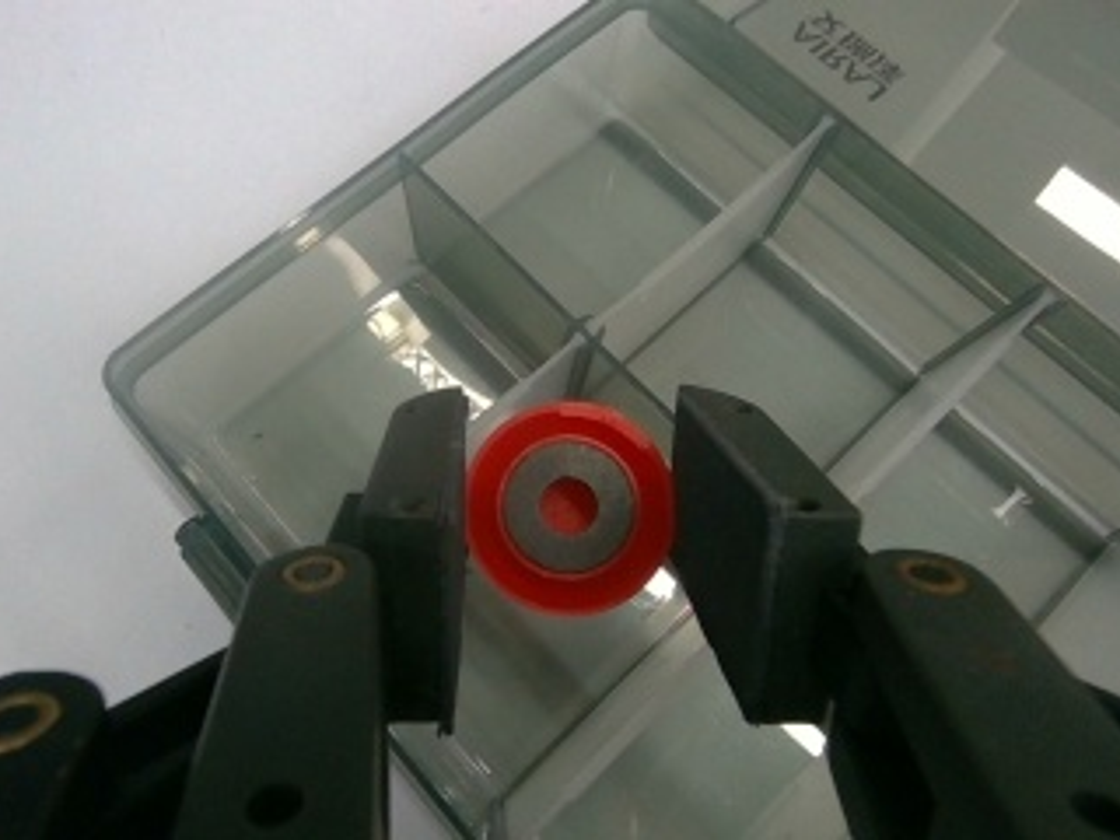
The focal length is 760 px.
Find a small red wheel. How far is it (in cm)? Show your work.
Position in the image: (568, 509)
Opposite edges: (568, 404), (568, 610)
Size in the image = 610 - 404 = 206 px
Physical size ≈ 2.5 cm
Distance from the camera = focal length · physical size / size in the image = 760 · 2.5 / 206 = 9.2 cm
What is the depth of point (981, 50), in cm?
19.4
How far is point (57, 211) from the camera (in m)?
0.18
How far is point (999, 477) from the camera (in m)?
0.16
